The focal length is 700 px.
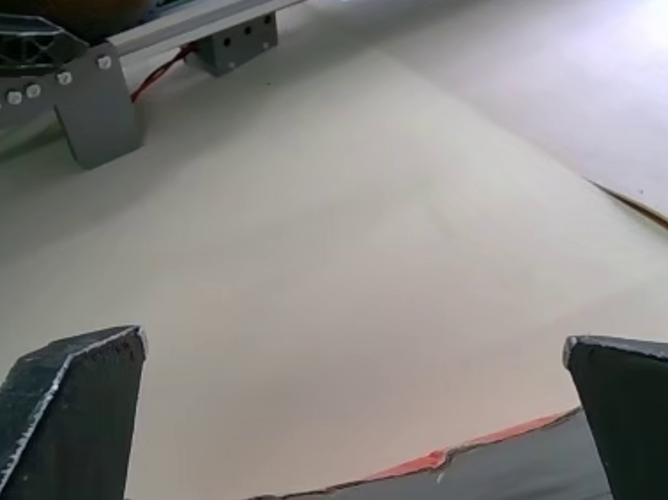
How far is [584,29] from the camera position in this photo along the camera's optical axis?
48.7 cm

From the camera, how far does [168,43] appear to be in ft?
1.300

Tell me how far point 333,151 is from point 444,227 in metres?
0.089

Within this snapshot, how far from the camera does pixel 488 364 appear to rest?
27.4 centimetres

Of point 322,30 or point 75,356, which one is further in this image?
point 322,30

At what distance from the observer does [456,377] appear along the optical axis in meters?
0.270

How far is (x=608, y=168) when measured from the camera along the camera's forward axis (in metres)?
0.369

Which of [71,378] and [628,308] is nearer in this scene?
[71,378]

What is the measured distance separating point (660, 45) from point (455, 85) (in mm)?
138

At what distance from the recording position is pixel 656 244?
0.323 meters

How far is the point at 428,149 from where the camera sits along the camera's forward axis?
0.393 meters

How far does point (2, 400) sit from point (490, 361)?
0.230 meters

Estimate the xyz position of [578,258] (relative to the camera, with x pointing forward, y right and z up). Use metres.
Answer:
(0.318, 0.110, -0.004)

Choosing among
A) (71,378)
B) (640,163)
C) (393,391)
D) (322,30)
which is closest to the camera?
(71,378)

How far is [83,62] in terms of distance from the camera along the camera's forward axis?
0.365 m

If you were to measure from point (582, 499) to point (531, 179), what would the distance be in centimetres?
19.1

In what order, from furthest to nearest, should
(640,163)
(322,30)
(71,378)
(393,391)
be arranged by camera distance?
(322,30) → (640,163) → (393,391) → (71,378)

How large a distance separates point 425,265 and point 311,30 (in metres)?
0.253

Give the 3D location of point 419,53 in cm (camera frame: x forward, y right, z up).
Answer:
(47.6, 5.6, 12.8)

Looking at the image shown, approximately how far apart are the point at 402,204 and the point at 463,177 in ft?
0.128

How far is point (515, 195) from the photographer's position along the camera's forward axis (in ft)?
1.173

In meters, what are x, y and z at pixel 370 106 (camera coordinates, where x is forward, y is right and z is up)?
(0.430, 0.022, 0.085)

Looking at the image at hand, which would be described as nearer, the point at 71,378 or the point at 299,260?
the point at 71,378
